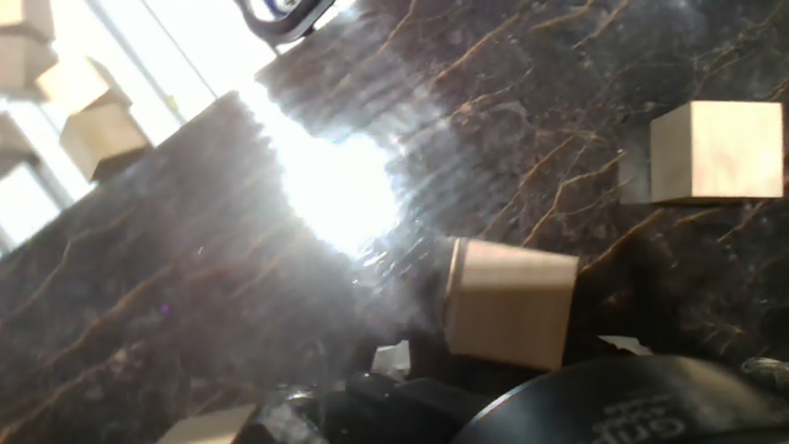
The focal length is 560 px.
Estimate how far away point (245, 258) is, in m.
0.337
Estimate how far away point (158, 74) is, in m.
0.343
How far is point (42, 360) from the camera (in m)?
0.334
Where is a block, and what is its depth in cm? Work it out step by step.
Pixel: (716, 139)
Edge pixels: (715, 101), (717, 199)
Apparent size = sqrt((717 - 715)^2 + (199 - 101)^2) = 98 px
Real size ≈ 5.2 cm
Distance from the camera = focal length * real size / apparent size = 560 * 5.2 / 98 = 29.7 cm
